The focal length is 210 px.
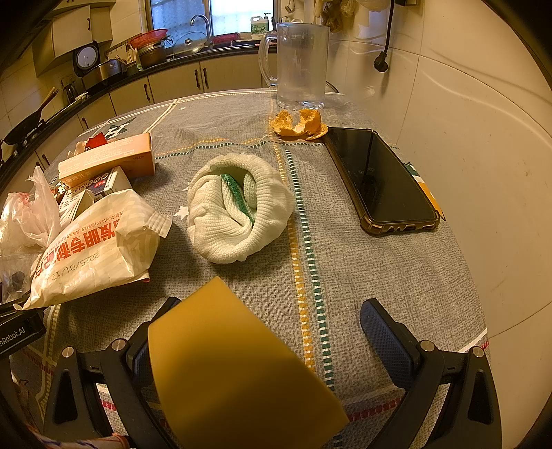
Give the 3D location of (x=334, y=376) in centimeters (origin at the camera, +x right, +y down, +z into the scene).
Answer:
(3.3, 7.2, 9.0)

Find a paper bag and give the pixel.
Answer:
(92, 251)

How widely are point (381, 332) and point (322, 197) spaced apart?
116mm

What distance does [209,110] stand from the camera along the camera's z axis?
0.982 feet

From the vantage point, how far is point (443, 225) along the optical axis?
0.483ft

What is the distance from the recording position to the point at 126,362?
0.182 ft

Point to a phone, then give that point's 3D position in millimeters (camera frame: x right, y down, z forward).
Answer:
[379, 176], at (100, -57, 172)

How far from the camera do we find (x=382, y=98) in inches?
16.54

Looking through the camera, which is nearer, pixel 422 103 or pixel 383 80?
pixel 422 103

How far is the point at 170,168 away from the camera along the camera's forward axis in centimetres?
19.8

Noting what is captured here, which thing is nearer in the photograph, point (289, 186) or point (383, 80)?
point (289, 186)

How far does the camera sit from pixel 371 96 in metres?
0.47

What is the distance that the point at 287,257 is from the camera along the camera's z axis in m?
0.13

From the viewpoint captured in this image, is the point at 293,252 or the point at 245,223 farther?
the point at 293,252

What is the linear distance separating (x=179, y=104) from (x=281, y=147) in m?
0.30

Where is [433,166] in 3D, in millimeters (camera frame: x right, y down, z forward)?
(305, -134, 296)

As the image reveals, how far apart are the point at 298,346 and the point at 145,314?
0.09 metres

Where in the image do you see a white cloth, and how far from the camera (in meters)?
(238, 207), 0.118 meters

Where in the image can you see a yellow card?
(234, 372)

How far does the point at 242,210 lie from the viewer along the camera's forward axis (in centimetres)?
11.8

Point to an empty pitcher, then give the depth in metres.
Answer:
(300, 65), 0.240 metres

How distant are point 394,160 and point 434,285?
14.0 cm
